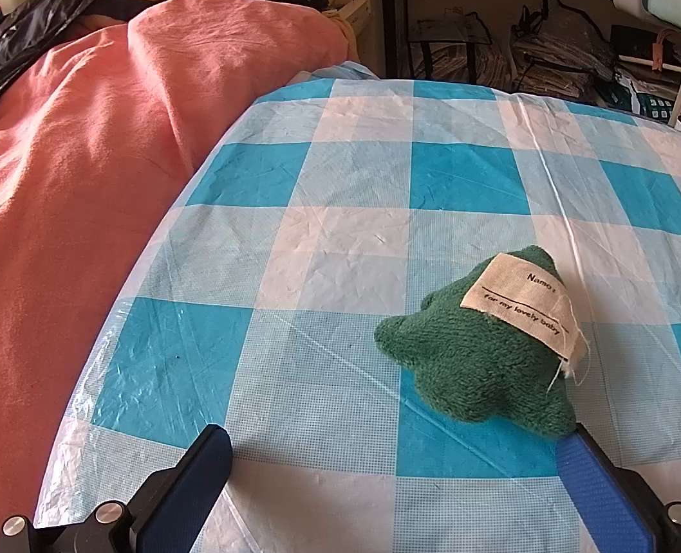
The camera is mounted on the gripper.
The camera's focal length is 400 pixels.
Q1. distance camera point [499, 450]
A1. Roughly 3.9 inches from the viewpoint.

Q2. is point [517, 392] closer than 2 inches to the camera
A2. nope

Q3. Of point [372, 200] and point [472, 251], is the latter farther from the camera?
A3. nope

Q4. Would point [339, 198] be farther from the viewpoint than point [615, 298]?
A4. yep

